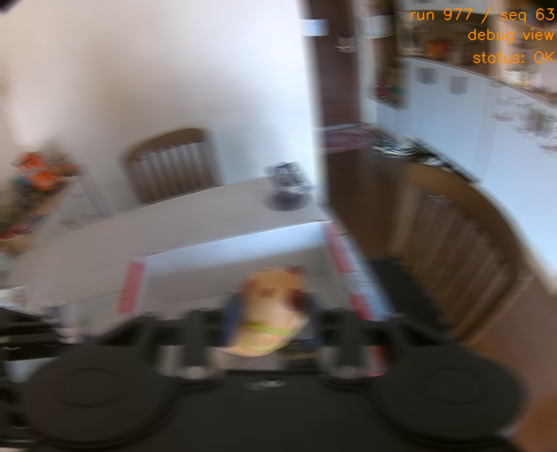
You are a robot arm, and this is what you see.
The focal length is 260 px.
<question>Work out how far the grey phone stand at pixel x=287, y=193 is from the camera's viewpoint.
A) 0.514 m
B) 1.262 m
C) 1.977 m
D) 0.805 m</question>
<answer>A</answer>
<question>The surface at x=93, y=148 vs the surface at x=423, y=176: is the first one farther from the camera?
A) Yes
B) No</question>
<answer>A</answer>
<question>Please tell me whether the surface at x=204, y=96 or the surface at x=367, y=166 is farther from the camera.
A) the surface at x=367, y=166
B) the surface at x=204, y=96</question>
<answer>A</answer>
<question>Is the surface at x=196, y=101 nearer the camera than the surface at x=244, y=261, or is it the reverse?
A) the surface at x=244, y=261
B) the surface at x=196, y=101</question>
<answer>A</answer>
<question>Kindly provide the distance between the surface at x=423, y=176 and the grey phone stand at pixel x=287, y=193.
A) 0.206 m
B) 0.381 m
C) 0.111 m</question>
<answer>B</answer>
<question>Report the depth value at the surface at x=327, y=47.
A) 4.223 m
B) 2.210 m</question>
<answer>B</answer>
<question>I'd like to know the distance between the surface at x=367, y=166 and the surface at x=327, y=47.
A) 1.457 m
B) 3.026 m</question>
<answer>A</answer>
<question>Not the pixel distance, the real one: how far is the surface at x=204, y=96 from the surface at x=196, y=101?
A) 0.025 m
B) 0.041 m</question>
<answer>B</answer>
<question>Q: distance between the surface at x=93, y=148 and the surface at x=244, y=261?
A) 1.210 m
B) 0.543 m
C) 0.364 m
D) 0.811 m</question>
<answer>A</answer>
